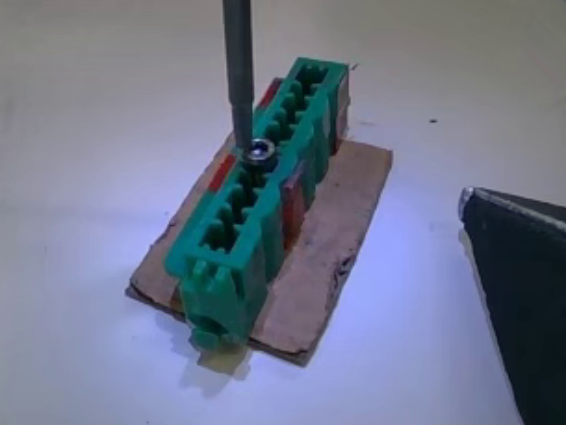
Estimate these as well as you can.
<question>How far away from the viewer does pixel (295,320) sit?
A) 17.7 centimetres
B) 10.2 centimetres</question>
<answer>B)</answer>
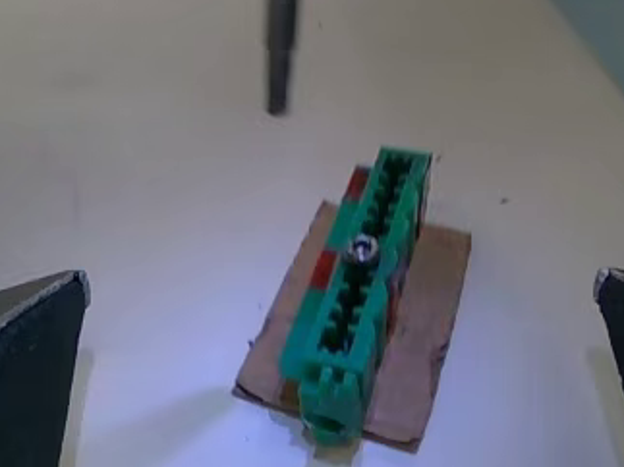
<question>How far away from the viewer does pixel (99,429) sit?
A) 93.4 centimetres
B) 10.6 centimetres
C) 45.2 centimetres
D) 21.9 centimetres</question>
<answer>B)</answer>
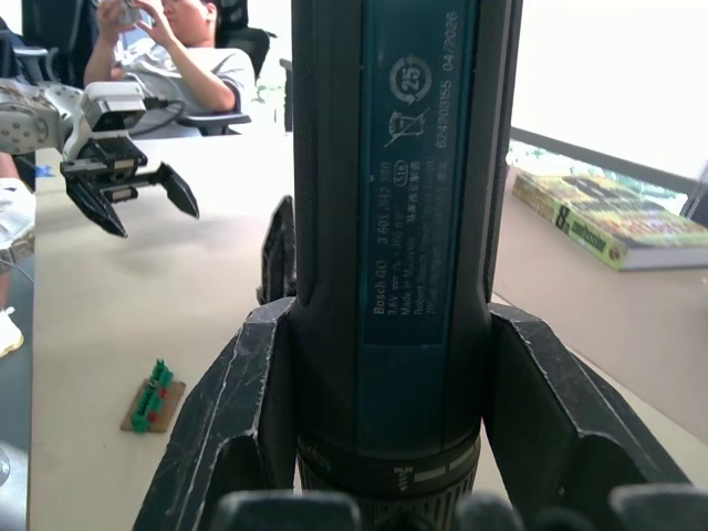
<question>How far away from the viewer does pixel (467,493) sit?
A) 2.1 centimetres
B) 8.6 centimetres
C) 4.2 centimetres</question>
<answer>B)</answer>
